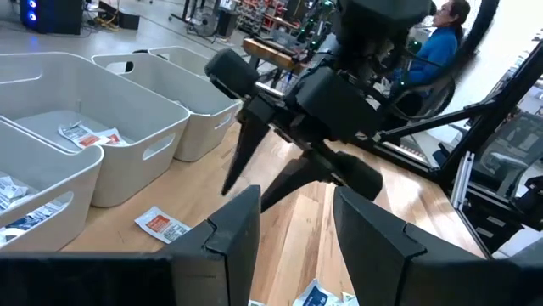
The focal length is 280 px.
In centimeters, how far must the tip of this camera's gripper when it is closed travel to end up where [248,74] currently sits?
15.2

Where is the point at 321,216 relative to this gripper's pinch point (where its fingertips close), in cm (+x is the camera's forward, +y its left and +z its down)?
(29.9, -6.0, 7.1)

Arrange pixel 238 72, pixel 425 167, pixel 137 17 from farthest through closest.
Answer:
pixel 137 17 > pixel 425 167 > pixel 238 72

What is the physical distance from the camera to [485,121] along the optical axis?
676mm

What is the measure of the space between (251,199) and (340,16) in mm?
179

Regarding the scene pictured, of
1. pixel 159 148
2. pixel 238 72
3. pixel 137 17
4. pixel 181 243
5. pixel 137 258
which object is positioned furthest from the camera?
pixel 137 17

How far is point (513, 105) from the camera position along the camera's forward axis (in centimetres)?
64.6

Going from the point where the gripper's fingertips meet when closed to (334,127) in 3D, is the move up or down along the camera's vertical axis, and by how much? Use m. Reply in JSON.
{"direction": "up", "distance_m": 0.039}

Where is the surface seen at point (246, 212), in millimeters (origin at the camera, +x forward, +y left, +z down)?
(81, 8, 17)

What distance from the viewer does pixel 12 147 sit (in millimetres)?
249

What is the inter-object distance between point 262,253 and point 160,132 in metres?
0.171

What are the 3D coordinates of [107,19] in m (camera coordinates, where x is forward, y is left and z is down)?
(3.368, 2.064, -1.686)

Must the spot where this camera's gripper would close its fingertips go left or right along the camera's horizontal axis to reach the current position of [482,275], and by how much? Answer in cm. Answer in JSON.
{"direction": "right", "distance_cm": 2.0}

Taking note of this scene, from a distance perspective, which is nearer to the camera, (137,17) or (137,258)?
(137,258)

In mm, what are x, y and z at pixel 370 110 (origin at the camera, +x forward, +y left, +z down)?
(198, -70, -32)

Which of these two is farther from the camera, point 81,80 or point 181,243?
point 81,80

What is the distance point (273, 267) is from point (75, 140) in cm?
28.5

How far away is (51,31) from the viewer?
270.4cm

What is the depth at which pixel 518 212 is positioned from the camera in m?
0.759

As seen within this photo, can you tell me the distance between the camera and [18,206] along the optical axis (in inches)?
6.41

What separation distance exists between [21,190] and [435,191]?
773mm

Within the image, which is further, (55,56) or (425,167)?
(425,167)

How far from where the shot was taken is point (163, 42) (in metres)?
3.767

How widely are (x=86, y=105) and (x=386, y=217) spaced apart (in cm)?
43.9

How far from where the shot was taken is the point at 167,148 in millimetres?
328

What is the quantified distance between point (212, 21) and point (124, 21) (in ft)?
3.682

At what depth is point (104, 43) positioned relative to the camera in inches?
115.77
